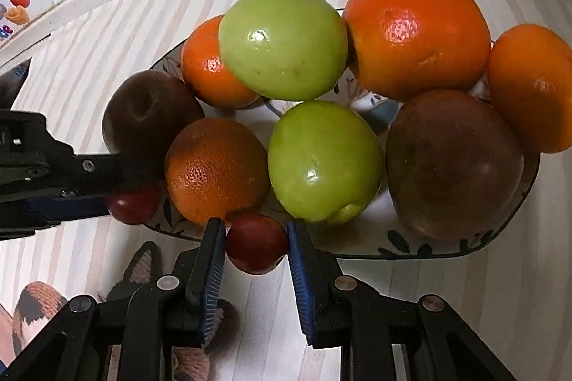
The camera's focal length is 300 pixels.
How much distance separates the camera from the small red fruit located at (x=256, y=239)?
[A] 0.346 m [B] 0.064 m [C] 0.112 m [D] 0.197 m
C

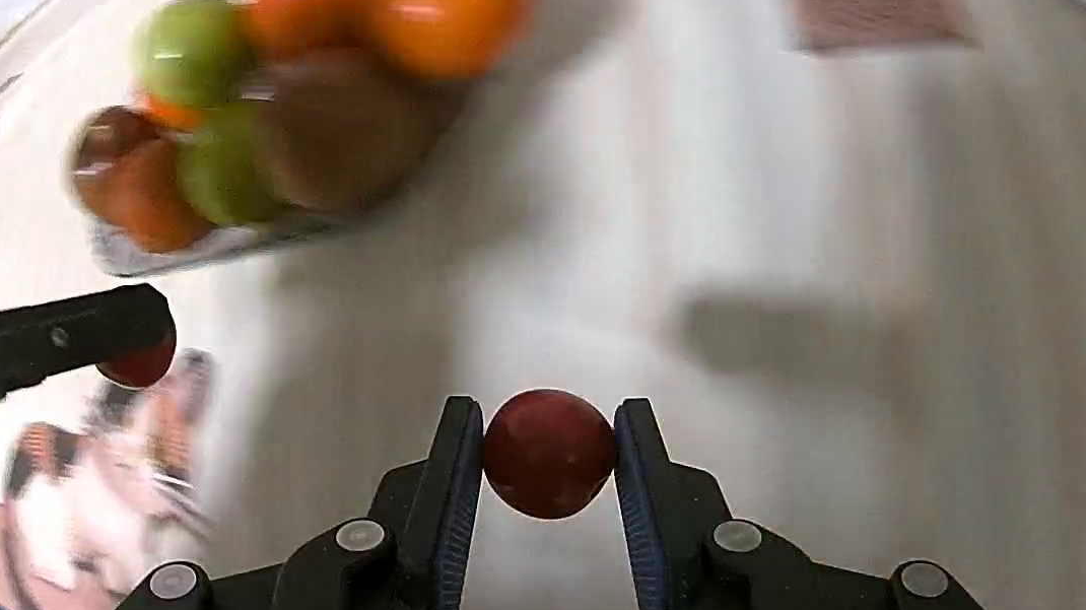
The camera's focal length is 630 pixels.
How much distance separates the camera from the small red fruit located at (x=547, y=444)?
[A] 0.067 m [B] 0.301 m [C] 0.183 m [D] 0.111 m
D

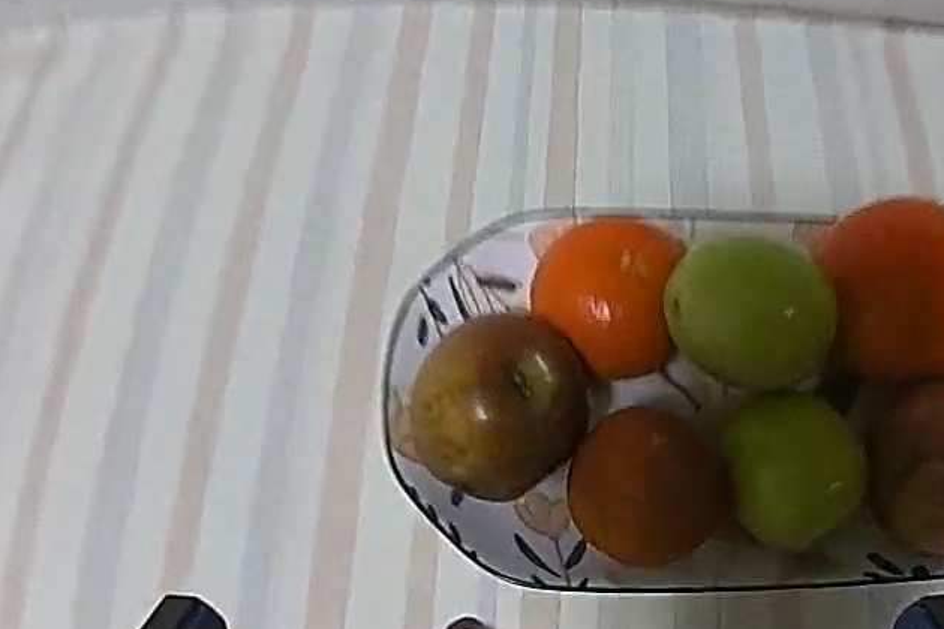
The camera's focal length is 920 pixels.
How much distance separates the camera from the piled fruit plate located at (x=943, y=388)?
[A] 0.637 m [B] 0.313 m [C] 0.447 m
B

